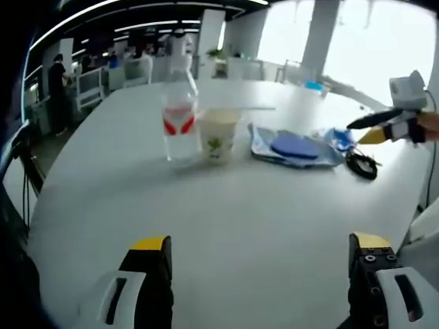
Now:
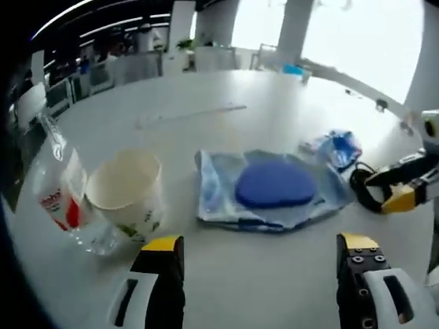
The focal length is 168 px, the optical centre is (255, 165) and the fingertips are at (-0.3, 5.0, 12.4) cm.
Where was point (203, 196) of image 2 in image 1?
[254, 143]
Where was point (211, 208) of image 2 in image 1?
[258, 149]
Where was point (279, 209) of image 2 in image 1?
[296, 158]
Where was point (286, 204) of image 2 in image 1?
[301, 156]
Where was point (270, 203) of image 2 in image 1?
[292, 154]
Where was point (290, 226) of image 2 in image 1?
[302, 165]
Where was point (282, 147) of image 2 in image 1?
[300, 133]
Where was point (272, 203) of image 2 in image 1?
[292, 153]
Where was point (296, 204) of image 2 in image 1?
[307, 157]
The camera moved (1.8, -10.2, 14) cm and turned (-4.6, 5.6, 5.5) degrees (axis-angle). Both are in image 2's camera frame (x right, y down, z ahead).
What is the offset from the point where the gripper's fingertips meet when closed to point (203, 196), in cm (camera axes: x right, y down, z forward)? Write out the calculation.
In image 1: (254, 143)
Lens distortion: small
Without the rotation = (254, 143) rotated by (4.6, -5.6, -5.5) degrees = (235, 130)
Shift in y = 130 - 196 = -66 px
Pixels from centre = 130 - 165 = -35 px
Depth = (focal length * move down - pixels from centre * move ahead) / shift = (168 * (-10.2) - (-35) * 14) / (-66) = (-1713.6 - (-490)) / (-66) = -1223.6 / (-66) = 18.5 cm
Right of the camera: about -6.1 cm
Down from the camera: about 3.6 cm
Offset = (right, down, depth) - fingertips = (-6.1, 3.6, 18.5) - (-0.3, 5.0, 12.4) = (-5.8, -1.4, 6.1) cm
Would the fingertips close on that exact spot? no
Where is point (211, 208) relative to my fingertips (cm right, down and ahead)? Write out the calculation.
In image 1: (258, 149)
Lens distortion: small
Without the rotation = (258, 149) rotated by (4.6, -5.6, -5.5) degrees = (239, 136)
Shift in y = 136 - 208 = -72 px
Pixels from centre = 136 - 165 = -29 px
Depth = (focal length * move down - pixels from centre * move ahead) / shift = (168 * (-10.2) - (-29) * 14) / (-72) = (-1713.6 - (-406)) / (-72) = -1307.6 / (-72) = 18.2 cm
Right of the camera: about -5.0 cm
Down from the camera: about 4.8 cm
Offset = (right, down, depth) - fingertips = (-5.0, 4.8, 18.2) - (-0.3, 5.0, 12.4) = (-4.7, -0.2, 5.8) cm
Would the fingertips close on that exact spot? no
